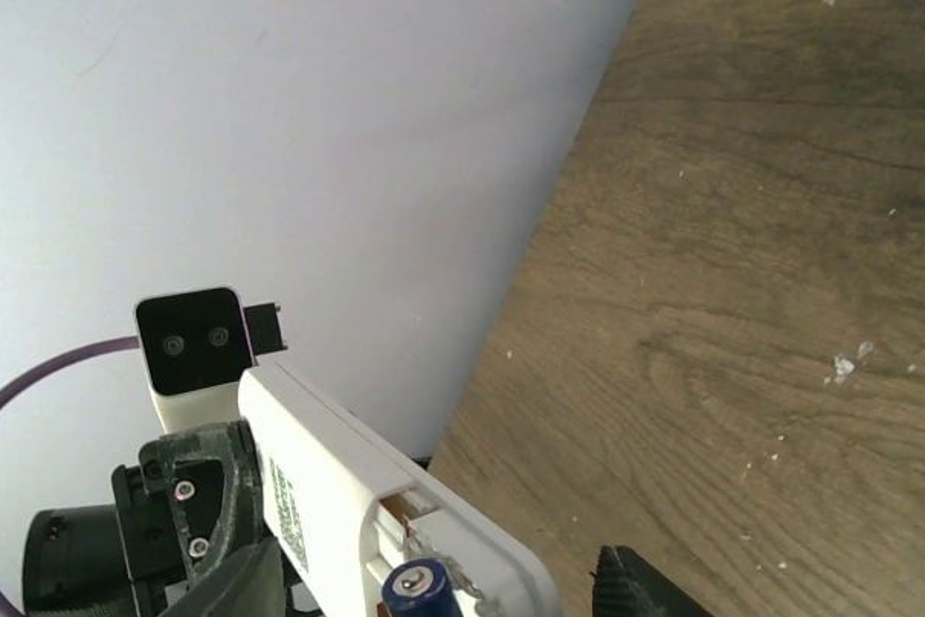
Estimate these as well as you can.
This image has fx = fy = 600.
If every pixel's y is replaced by the image height minus y, which side of the small screw seen at (182,489) does the purple-blue battery seen at (417,594) land on, right or left? Right.
A robot ignoring depth compares the image sizes of the small screw seen at (182,489) and the purple-blue battery seen at (417,594). Would it underestimate or overestimate the true size of the small screw seen at (182,489) relative to the purple-blue battery seen at (417,594)? Underestimate.
If the gripper shifted slightly left, as seen from its camera, would its distance to the small screw seen at (182,489) become larger or smaller? Smaller.
